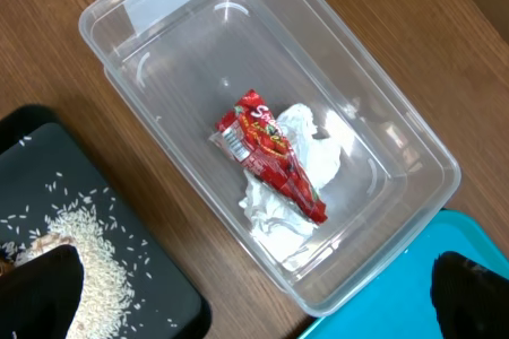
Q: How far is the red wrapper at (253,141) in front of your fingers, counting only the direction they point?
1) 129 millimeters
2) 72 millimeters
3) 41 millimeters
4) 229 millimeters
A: 4)
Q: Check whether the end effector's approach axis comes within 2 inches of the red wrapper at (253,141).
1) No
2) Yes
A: 1)
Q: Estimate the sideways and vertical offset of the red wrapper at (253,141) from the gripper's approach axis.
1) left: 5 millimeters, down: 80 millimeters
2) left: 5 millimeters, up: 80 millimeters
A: 1)
